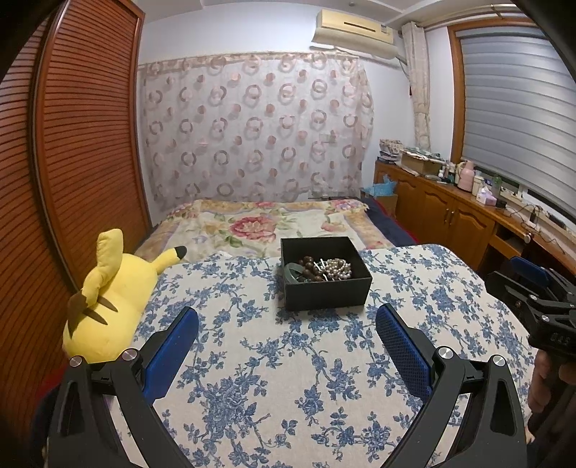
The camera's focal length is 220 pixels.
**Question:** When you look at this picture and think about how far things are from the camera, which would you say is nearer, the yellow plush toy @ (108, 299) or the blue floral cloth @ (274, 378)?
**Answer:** the blue floral cloth

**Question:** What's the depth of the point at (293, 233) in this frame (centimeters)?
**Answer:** 117 centimeters

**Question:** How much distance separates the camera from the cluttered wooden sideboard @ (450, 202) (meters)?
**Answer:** 1.25 meters

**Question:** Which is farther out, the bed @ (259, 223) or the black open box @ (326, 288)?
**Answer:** the bed

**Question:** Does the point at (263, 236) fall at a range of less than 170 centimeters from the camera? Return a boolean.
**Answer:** true

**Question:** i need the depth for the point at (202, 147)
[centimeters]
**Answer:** 184 centimeters

